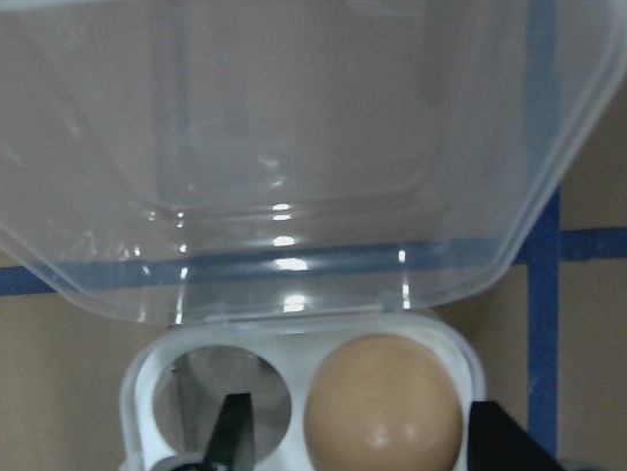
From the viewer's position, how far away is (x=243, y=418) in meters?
0.134

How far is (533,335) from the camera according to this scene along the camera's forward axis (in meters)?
0.179

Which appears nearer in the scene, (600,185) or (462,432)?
(462,432)

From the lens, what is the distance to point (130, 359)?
0.187 meters

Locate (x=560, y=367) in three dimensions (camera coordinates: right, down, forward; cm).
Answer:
(8.4, 4.5, 18.1)

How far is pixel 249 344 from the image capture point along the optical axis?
0.523 ft

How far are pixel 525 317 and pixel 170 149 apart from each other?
0.131 m

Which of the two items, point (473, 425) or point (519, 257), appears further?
point (519, 257)

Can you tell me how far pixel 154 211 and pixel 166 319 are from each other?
0.038 meters

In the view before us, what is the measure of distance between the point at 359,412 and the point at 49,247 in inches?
4.76

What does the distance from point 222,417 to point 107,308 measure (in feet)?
0.245

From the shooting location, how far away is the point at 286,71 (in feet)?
0.552

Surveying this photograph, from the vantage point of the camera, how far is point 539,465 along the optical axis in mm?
110

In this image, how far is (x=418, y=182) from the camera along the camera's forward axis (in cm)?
17.5

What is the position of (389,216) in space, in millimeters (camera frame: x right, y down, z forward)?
(25, -6, 177)

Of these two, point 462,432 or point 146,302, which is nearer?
point 462,432

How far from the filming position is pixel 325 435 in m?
0.137

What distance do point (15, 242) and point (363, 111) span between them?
12.6 centimetres

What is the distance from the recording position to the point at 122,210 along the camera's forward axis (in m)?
0.181

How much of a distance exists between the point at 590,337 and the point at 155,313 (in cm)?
14.8

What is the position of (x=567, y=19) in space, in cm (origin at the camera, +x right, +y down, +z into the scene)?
(7.7, -6.6, 16.5)
